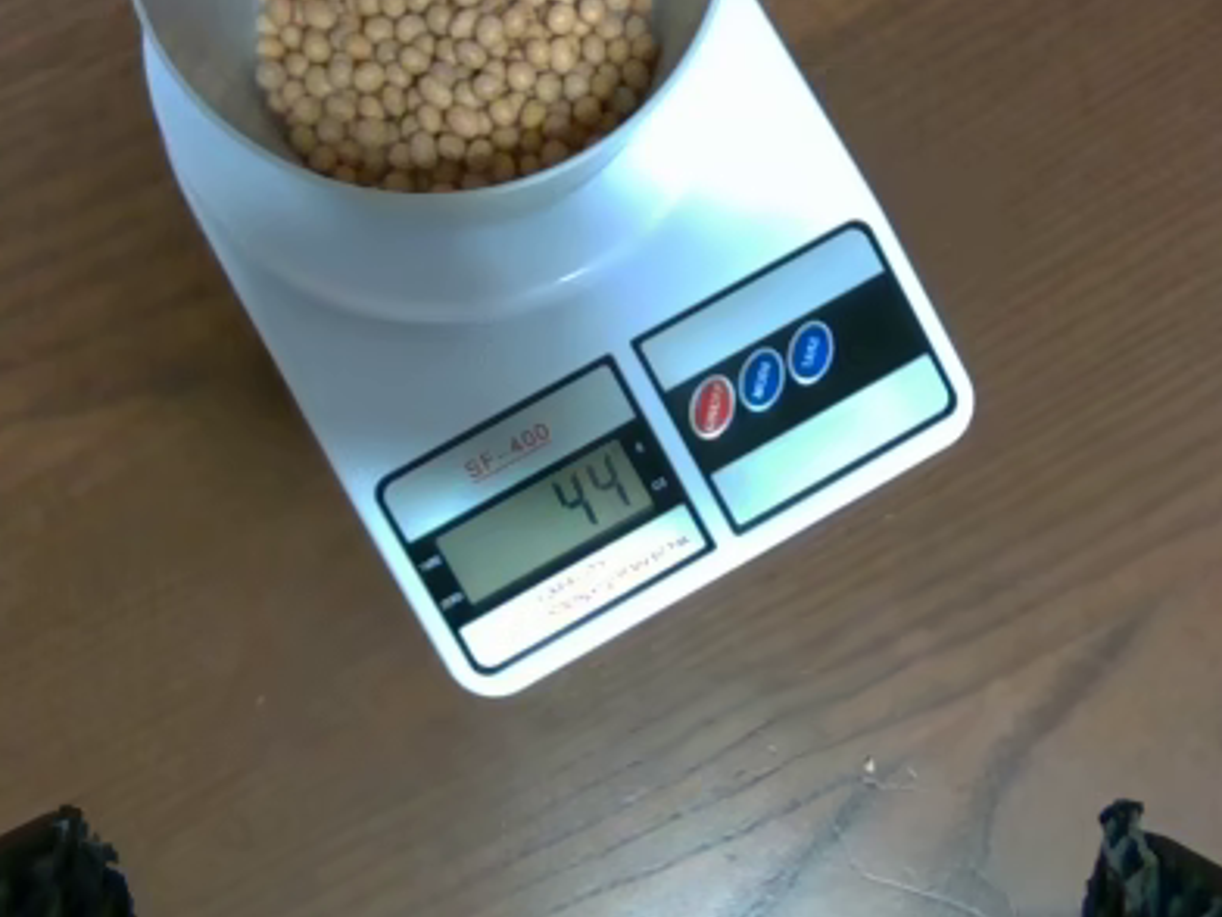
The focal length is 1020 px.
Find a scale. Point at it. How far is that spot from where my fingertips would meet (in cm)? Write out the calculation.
Where the fingertips would meet: at (600, 891), depth ≈ 9.5 cm
Scale: at (356, 391), depth ≈ 24.7 cm
Ahead = object depth − fingertip depth = 24.7 − 9.5 = 15.2 cm
Right of the fingertips ≈ -6.1 cm
Down from the fingertips ≈ -6.8 cm
Distance = √(ahead² + right² + down²) = √(15.2² + (-6.1)² + (-6.8)²) = 17.7 cm
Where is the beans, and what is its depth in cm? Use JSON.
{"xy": [450, 67], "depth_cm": 22.1}
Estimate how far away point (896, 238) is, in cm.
27.7
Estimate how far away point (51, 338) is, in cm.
26.8
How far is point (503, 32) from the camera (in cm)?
22.2
